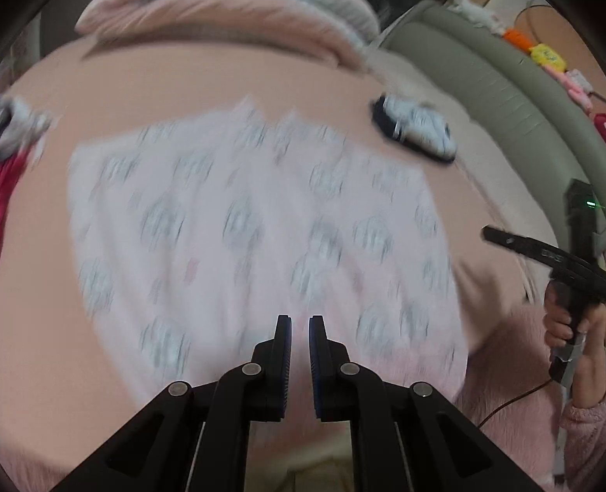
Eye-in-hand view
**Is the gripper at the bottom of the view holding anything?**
No, its two black jaws are apart with nothing visible between them.

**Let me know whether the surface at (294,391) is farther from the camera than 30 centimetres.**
No

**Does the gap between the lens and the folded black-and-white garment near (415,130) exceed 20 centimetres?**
Yes

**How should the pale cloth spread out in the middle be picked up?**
Pinch it gently by an edge.

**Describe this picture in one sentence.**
A pale printed cloth lies spread out on a peach-covered bed, with a black gripper in the foreground and a person's hands holding a black device at the right.

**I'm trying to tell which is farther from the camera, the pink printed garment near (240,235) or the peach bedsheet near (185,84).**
The peach bedsheet

